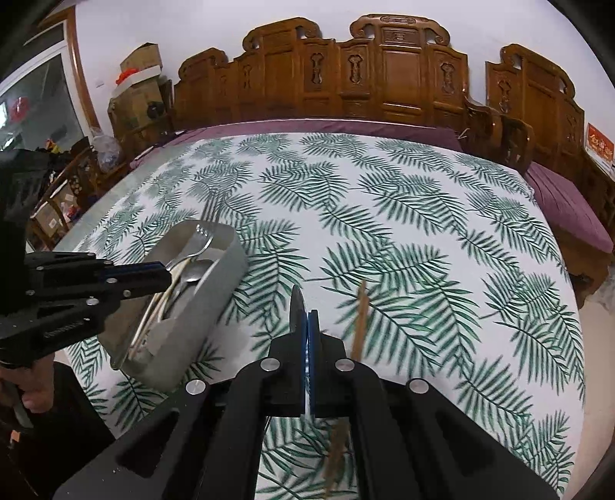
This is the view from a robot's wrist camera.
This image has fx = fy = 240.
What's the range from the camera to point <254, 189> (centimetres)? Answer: 43.9 cm
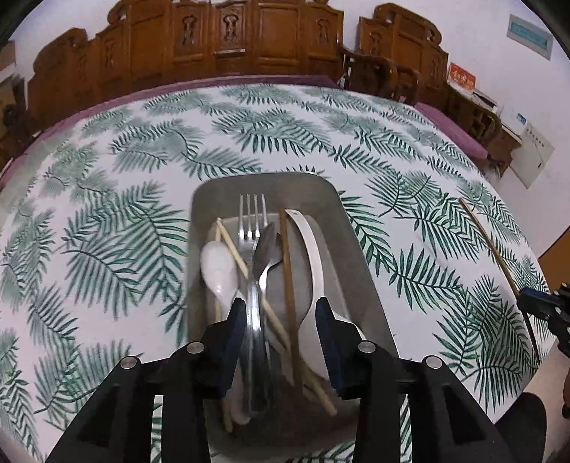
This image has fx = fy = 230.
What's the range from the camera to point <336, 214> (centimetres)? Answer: 19.8 cm
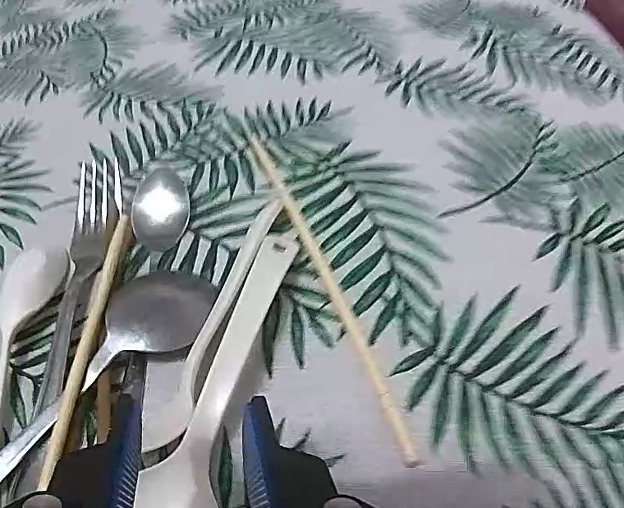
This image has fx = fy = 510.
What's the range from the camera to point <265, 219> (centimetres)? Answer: 23.4 cm
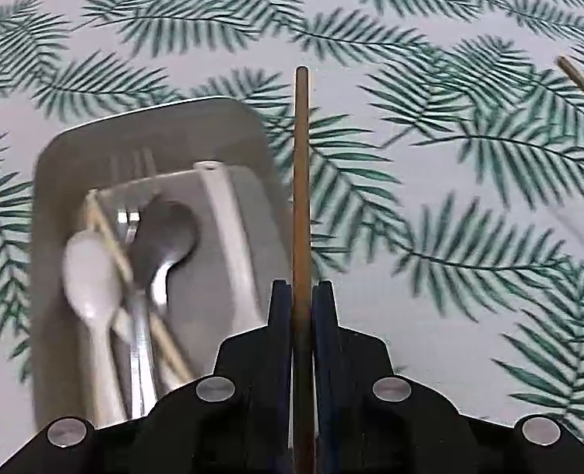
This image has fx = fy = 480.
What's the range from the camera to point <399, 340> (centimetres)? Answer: 23.3 cm
